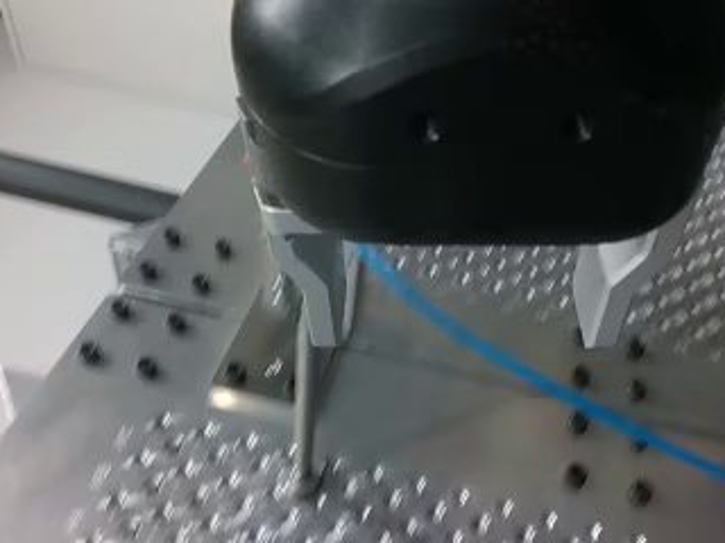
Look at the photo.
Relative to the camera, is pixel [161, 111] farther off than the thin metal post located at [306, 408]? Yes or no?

Yes.

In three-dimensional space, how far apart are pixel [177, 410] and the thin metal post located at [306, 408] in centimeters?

Around 9.1 centimeters.

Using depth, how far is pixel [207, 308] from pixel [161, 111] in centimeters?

Around 143.3 centimeters, point to point.

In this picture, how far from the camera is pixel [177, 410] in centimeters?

Around 33.0 centimeters.

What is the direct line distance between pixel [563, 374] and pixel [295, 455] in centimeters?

The distance is about 15.4 centimeters.

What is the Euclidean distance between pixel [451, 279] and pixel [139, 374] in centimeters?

Best guess: 18.0 centimeters.

